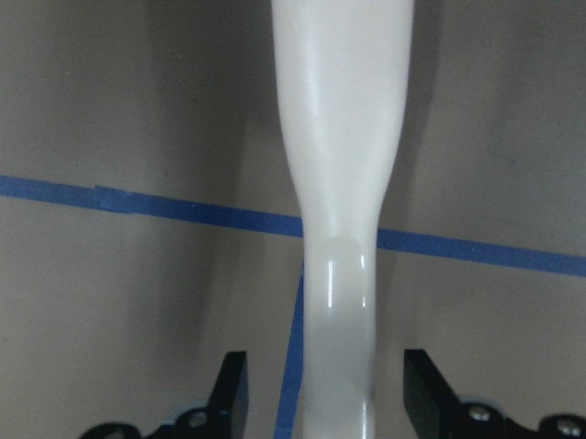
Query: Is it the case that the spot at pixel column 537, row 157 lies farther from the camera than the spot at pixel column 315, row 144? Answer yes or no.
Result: yes
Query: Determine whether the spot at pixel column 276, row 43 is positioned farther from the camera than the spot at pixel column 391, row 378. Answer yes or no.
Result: no
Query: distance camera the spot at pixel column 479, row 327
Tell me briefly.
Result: Depth: 21 cm.
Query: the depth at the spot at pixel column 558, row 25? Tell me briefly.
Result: 16 cm from the camera.
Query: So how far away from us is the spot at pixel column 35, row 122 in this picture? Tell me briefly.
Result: Approximately 18 cm.
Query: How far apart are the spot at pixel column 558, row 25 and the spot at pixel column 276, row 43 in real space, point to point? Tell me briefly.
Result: That's roughly 11 cm.
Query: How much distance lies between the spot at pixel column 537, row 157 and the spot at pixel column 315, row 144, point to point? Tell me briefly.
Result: 11 cm
